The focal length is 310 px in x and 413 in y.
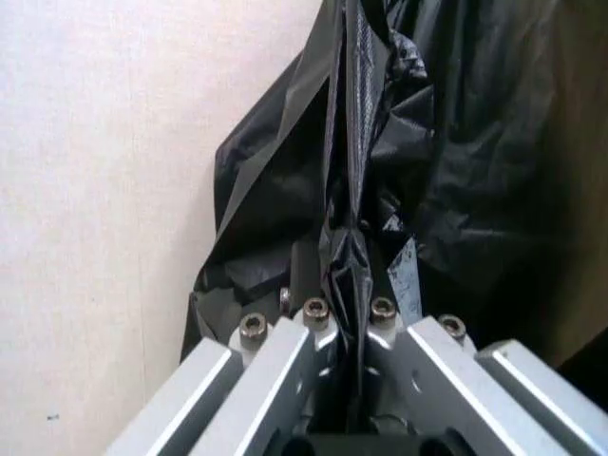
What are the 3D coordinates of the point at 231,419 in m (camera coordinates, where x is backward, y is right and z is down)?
(-0.062, -0.014, 0.028)

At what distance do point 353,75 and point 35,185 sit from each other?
0.615 ft

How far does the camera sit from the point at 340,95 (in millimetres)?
111

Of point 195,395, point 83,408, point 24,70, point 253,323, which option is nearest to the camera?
point 195,395

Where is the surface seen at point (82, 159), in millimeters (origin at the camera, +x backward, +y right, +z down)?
(-180, -128, -31)

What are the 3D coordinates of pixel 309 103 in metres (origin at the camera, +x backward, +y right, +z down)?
(-0.124, 0.003, -0.038)

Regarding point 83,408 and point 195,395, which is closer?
point 195,395

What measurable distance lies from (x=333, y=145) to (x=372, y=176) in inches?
0.66

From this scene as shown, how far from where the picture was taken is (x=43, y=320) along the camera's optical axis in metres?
0.196

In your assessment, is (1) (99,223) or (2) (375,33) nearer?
(2) (375,33)

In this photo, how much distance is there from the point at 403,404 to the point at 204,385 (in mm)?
55

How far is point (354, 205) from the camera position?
108 mm

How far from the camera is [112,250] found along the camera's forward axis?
196 millimetres

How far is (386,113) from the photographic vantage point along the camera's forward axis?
0.116m

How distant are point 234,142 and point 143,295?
9.9 cm

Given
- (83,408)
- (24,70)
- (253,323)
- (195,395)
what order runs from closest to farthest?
(195,395) → (253,323) → (24,70) → (83,408)

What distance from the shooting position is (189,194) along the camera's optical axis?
19.9cm

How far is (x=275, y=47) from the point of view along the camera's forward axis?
19.1 cm

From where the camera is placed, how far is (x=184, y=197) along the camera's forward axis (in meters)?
0.199

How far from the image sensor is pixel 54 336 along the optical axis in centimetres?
20.0

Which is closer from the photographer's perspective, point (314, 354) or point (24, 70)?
point (314, 354)

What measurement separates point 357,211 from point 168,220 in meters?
0.139
